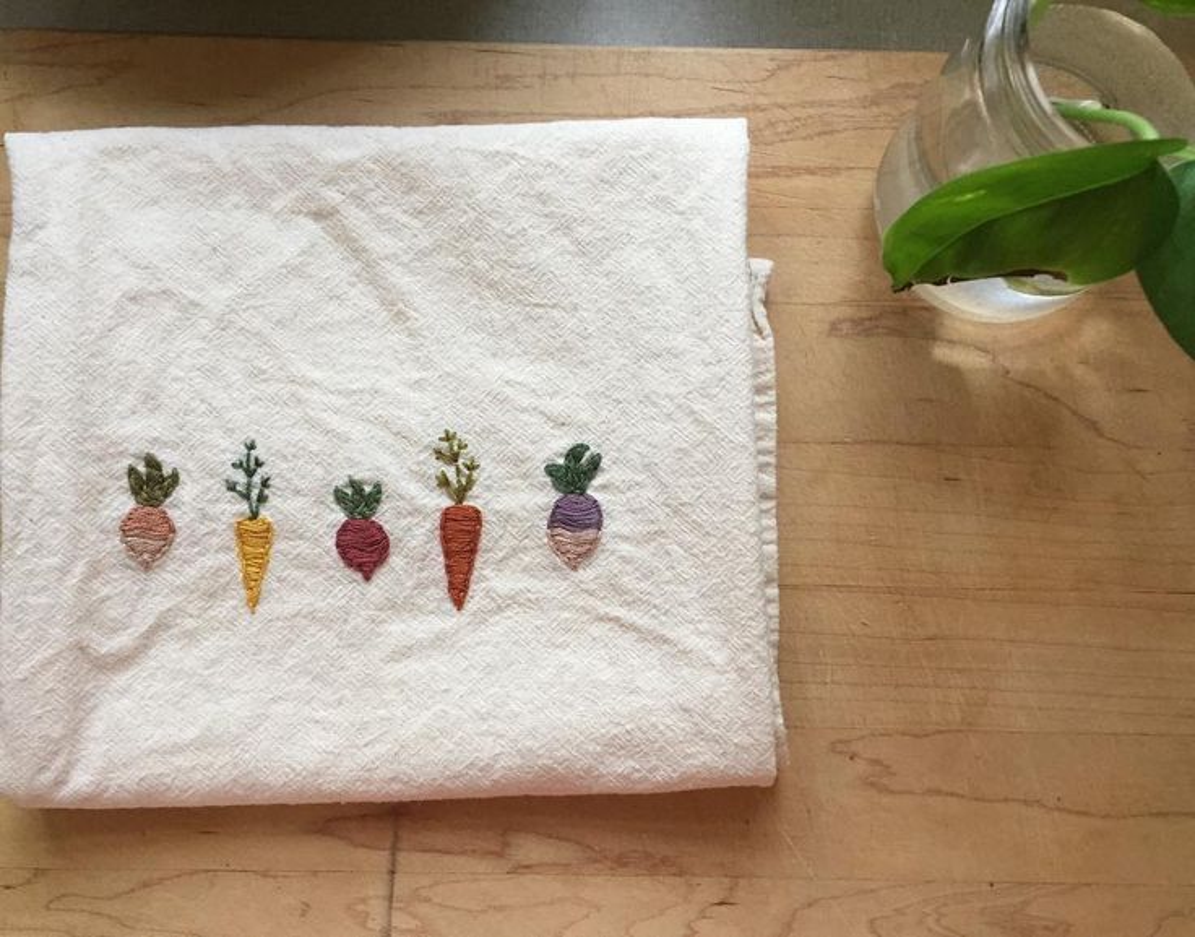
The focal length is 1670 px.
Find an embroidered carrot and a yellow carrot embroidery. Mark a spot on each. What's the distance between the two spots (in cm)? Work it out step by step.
Embroidered carrot: pixel (458, 515), depth ≈ 51.9 cm
Yellow carrot embroidery: pixel (252, 525), depth ≈ 51.6 cm
Offset across the image ≈ 6.4 cm
Depth offset = 51.9 - 51.6 = 0.3 cm
Total distance = sqrt(offset across the image^2 + depth offset^2) = sqrt(6.4^2 + 0.3^2) = 6.4 cm
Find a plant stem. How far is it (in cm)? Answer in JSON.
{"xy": [1106, 117], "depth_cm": 46.9}
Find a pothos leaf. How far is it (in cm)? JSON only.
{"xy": [1039, 218], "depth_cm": 42.8}
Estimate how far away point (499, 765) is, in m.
0.510
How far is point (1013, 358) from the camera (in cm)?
55.4
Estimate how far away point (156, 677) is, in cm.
51.1
